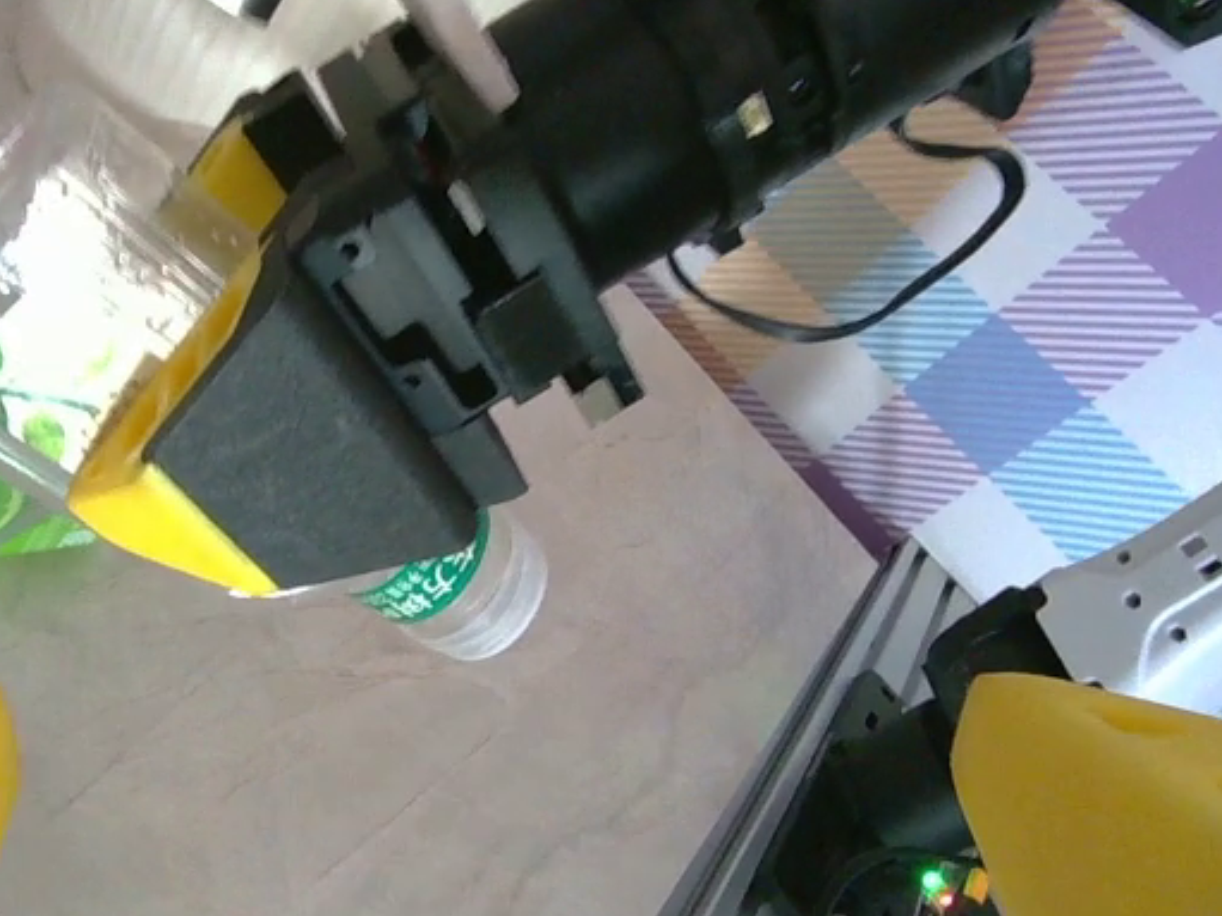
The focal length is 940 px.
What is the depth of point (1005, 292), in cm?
67.1
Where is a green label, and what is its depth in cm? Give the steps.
Position in the image: (424, 587)
Opposite edges: (383, 613), (485, 546)
Apparent size = √((485 - 383)² + (613 - 546)²) = 122 px
Physical size ≈ 2.9 cm
Distance = focal length × physical size / apparent size = 940 × 2.9 / 122 = 22.3 cm
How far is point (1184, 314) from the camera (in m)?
0.61
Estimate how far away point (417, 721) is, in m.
0.36
